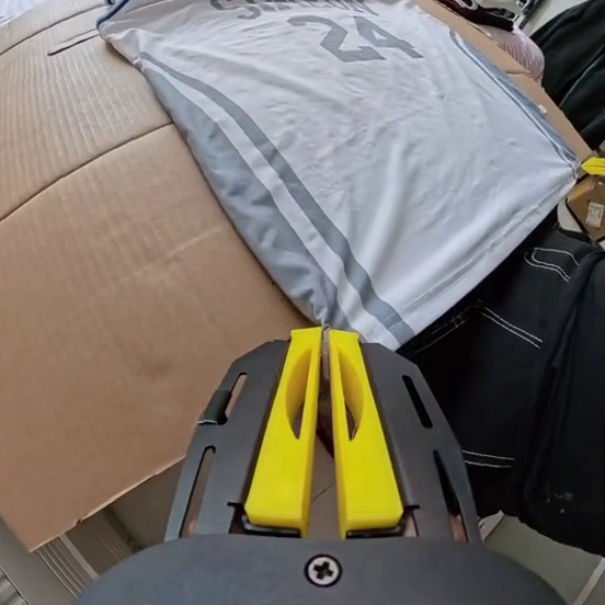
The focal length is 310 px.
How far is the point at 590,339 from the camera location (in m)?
0.18

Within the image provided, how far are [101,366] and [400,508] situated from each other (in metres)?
0.19

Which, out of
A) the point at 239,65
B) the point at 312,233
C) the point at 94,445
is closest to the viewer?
the point at 94,445

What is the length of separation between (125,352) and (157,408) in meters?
0.04

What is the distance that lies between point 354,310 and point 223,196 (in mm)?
127

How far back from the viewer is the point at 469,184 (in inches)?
11.15

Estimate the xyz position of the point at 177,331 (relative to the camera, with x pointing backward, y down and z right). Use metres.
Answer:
(-0.187, 0.017, -0.080)

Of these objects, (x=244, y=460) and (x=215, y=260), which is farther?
(x=215, y=260)

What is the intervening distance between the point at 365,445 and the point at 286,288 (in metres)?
0.14

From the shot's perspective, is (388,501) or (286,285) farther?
(286,285)

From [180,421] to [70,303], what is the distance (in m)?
0.11

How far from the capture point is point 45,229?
0.18 meters

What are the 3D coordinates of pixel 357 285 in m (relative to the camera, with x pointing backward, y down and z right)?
(-0.218, -0.013, 0.039)

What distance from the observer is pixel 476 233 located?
10.35 inches

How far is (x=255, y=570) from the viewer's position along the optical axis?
42mm

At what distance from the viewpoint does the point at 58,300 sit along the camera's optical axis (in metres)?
0.17

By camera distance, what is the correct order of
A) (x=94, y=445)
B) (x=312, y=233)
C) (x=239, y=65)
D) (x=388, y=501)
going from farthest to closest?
(x=239, y=65) → (x=312, y=233) → (x=94, y=445) → (x=388, y=501)

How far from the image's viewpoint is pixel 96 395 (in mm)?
165

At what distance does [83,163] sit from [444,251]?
1.033 feet

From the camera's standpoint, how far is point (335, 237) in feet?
0.74

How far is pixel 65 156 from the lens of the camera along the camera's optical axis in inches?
8.15

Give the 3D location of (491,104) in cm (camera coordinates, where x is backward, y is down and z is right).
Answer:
(-35.7, -30.2, 27.6)

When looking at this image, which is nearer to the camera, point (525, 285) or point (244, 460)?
point (244, 460)
